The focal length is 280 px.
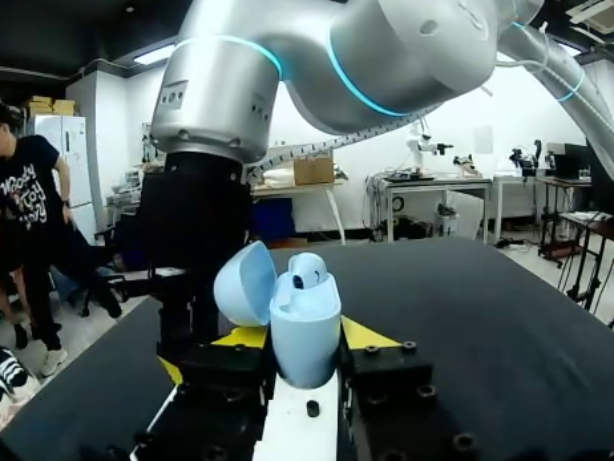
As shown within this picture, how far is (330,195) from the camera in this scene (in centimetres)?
271.7

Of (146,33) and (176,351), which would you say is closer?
(176,351)

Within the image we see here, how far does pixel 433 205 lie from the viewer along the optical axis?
9.734 feet

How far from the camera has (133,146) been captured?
10.361 feet

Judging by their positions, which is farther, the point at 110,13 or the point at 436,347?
the point at 110,13

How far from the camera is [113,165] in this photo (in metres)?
2.92

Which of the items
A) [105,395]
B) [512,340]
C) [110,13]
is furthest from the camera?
[110,13]

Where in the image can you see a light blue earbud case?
[306, 311]

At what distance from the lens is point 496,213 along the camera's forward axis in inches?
100.96

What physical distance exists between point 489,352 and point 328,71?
31.9 cm

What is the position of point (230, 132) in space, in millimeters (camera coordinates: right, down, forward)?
(-49, -63, 168)

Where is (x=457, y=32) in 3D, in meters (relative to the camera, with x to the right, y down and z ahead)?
(0.090, -0.116, 0.117)

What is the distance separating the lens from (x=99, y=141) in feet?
8.61

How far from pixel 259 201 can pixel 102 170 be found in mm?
2085

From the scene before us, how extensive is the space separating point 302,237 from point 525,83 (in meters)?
3.50

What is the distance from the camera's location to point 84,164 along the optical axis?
2519 millimetres

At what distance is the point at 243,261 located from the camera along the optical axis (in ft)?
0.32

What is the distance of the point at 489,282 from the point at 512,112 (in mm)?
3354
